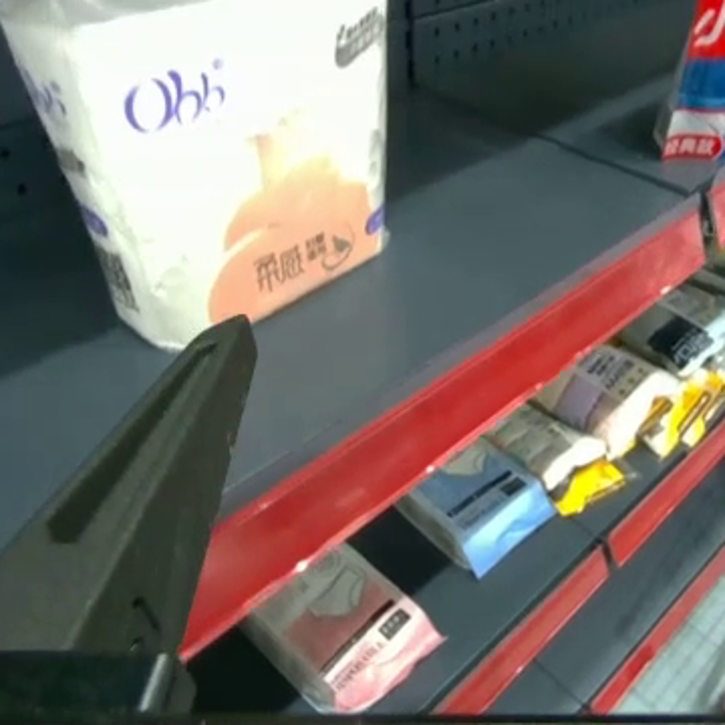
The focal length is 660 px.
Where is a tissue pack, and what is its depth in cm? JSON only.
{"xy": [210, 99], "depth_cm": 27.2}
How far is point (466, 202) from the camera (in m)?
0.456
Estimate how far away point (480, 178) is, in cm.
48.1
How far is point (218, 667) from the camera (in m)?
0.649
